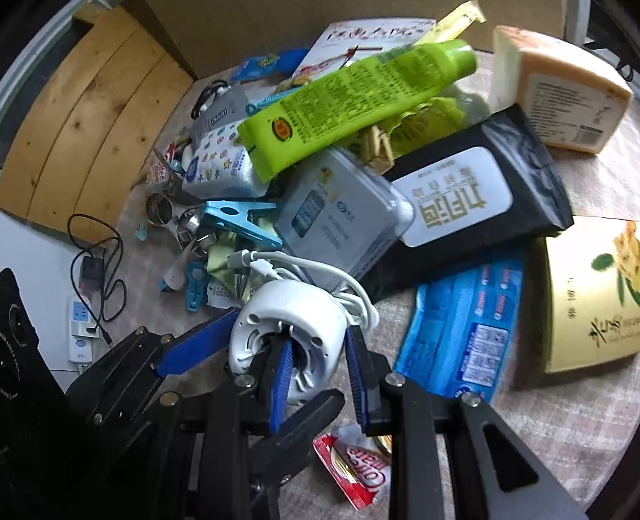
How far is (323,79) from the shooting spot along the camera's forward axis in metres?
0.118

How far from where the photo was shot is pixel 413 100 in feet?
0.366

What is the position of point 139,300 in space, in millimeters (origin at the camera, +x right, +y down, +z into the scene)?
(-216, 46, 246)

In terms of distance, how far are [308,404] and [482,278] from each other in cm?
11.4

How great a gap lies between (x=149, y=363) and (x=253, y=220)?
0.107 metres

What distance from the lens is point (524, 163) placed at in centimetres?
9.8

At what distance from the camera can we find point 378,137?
0.399 feet

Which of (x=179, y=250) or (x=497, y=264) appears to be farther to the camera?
(x=179, y=250)

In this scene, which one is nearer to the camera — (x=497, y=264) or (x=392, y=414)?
(x=392, y=414)

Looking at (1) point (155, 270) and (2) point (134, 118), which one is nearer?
(1) point (155, 270)

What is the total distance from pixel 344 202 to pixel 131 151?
397 mm

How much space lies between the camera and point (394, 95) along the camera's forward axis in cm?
11.2

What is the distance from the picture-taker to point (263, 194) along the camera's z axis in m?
0.149

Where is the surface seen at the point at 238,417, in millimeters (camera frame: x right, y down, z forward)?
(-23, 45, 61)

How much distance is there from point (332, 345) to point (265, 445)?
0.162ft

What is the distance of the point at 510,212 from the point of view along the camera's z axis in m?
0.104

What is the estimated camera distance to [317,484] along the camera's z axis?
0.430 ft

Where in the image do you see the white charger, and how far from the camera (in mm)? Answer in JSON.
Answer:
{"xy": [289, 308], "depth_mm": 100}
